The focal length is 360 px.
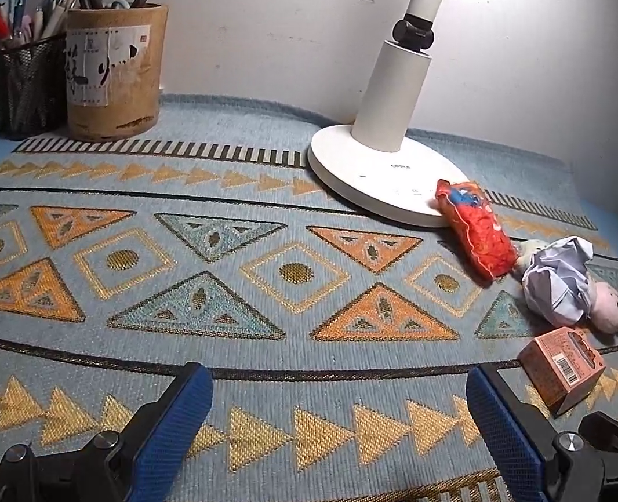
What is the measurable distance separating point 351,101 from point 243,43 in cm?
13.3

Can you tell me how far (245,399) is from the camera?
138 millimetres

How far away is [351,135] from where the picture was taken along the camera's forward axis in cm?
32.9

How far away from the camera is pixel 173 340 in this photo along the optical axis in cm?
15.2

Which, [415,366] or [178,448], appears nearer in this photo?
[178,448]

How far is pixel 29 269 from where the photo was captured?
0.158m

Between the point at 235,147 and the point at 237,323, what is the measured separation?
7.32 inches

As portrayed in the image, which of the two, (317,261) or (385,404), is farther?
(317,261)

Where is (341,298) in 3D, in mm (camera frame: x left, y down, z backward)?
(-18, 26, -193)

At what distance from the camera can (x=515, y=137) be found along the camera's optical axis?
1.315 feet

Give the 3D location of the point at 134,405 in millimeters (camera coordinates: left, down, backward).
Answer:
(73, 62, -123)

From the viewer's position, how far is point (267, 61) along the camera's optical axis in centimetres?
33.1

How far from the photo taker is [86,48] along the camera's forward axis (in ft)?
0.703

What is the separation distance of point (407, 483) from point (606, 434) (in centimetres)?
10.0

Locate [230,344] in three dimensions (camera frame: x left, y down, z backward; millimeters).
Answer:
(37, 42, -157)

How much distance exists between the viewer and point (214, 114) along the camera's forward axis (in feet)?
1.137

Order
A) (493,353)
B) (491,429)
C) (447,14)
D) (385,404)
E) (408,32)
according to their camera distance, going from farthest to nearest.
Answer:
(447,14) > (408,32) > (493,353) > (385,404) > (491,429)

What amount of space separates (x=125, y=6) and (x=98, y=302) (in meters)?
0.253

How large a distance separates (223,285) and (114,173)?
143 mm

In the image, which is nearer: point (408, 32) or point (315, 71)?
point (408, 32)

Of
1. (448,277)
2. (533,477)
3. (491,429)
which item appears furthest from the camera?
(448,277)

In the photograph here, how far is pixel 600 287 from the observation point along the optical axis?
218mm

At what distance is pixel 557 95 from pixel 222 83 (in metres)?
0.421
